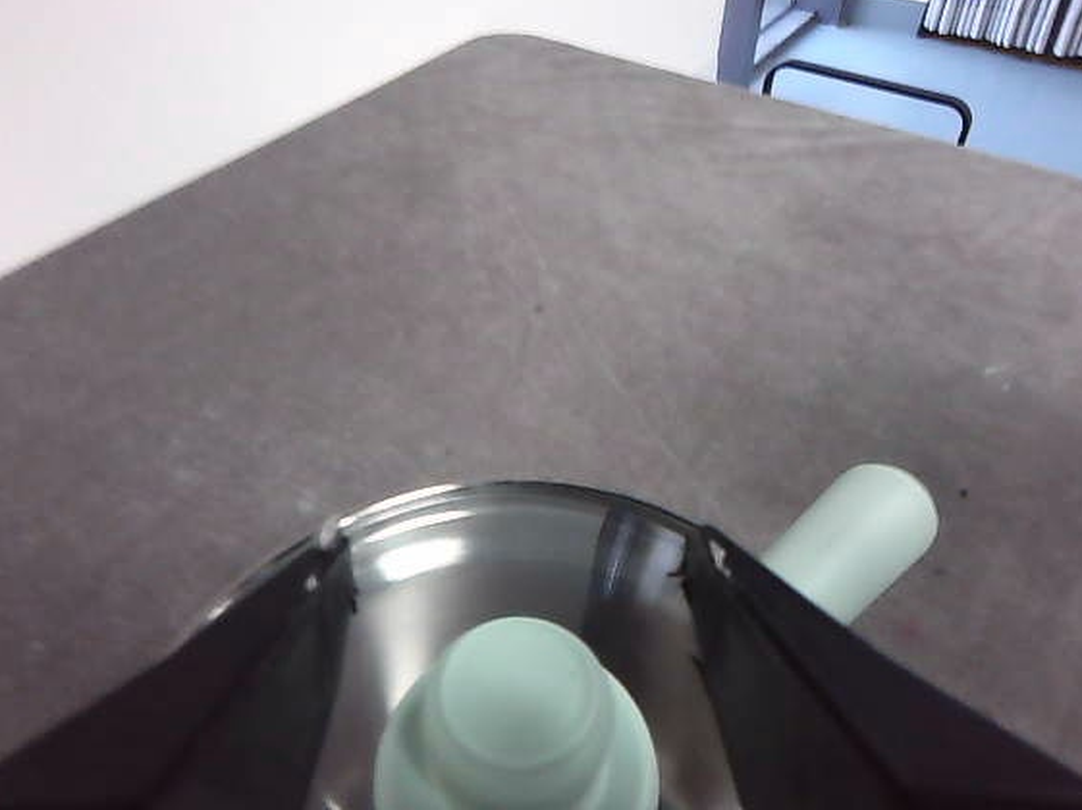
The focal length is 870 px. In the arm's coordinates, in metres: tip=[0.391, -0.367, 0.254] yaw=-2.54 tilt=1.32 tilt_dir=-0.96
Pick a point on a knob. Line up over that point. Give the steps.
Knob: pixel (517, 733)
Going straight down, the gripper lands at: (537, 704)
Gap right in the image ≈ -0.003 m
Gap up in the image ≈ -0.005 m
Image right, in the arm's axes = (cos(yaw), sin(yaw)) = (cos(-2.54), sin(-2.54)) = (-0.824, -0.566)
Image up, in the arm's axes = (-sin(yaw), cos(yaw)) = (0.566, -0.824)
Move = gap right × image right + gap up × image up = -0.003 × (-0.824, -0.566) + (-0.005) × (0.566, -0.824) = (0.000, 0.006) m
Goal = tip + move = (0.391, -0.367) + (0.000, 0.006) = (0.391, -0.361) m
Distance to move = √(0.000² + 0.006²) = 0.006 m
Already lined up (within 0.02 m)? 0.006 < 0.02, so yes
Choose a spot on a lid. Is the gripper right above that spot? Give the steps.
Lid: pixel (471, 560)
Going straight down, the gripper lands at: (537, 704)
Gap right in the image ≈ -0.018 m
Gap up in the image ≈ 0.073 m
Image right, in the arm's axes = (cos(yaw), sin(yaw)) = (cos(-2.54), sin(-2.54)) = (-0.824, -0.566)
Image up, in the arm's axes = (-sin(yaw), cos(yaw)) = (0.566, -0.824)
Move = gap right × image right + gap up × image up = -0.018 × (-0.824, -0.566) + 0.073 × (0.566, -0.824) = (0.056, -0.050) m
Goal = tip + move = (0.391, -0.367) + (0.056, -0.050) = (0.447, -0.417) m
Distance to move = √(0.056² + (-0.050)²) = 0.075 m
Lined up (within 0.02 m)? 0.075 ≥ 0.02, so no
